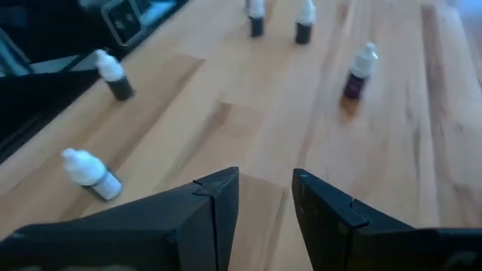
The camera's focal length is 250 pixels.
the bottle seen at [89, 173] how wide
In cm, please. Tell me briefly.
roughly 1.9 centimeters
The bottle seen at [89, 173] from the white cap seen at [111, 71], distance (cm)? Tell me briefly.
They're about 10.6 centimeters apart.
Tell me which of the bottle seen at [89, 173] and the white cap seen at [111, 71] is more distant from the lens. Tell me briefly.
It's the white cap.
